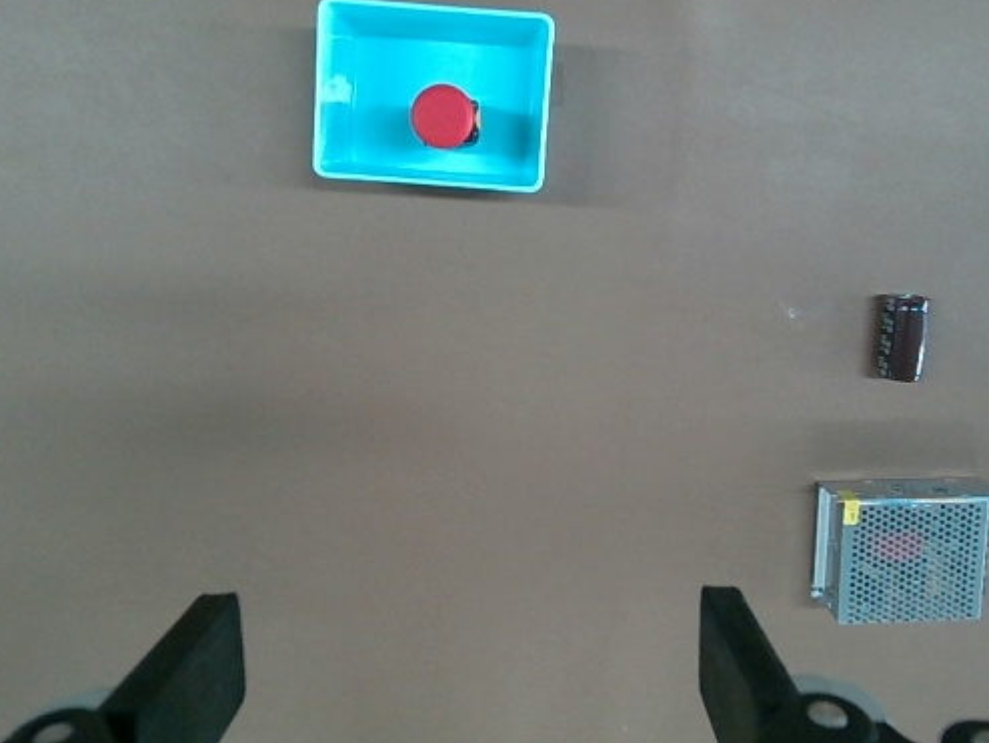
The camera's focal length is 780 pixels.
How far should the hand move laterally to line up with the red button? Use a full sentence.
Centering the tool tip on the red button calls for a sideways translation of 3.8 cm left.
In this camera frame, is the red button above or below where the gripper is pointing, i.e. should it move up or down? Use a full sentence.
To line up on the red button, the camera view shows the gripper should go up.
How far does the hand need to go straight ahead to be even with the red button? Use a full sentence.
In the gripper's forward direction, the gap from the tips to the red button measures 32.1 cm.
